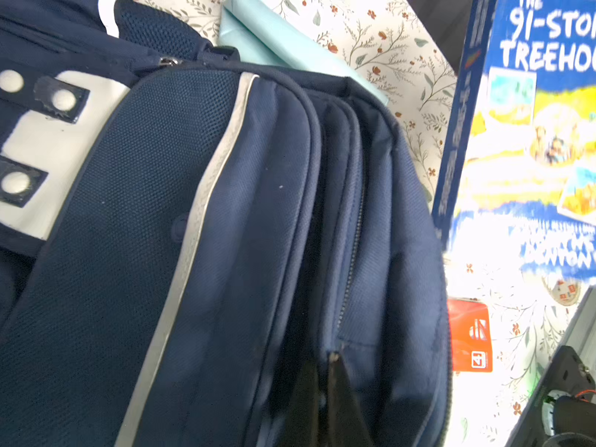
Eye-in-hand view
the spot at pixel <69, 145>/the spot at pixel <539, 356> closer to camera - the spot at pixel <69, 145>
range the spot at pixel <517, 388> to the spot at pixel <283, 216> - 0.415 metres
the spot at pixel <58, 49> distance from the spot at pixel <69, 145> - 0.078 metres
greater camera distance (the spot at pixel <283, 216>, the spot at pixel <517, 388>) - the spot at pixel <517, 388>
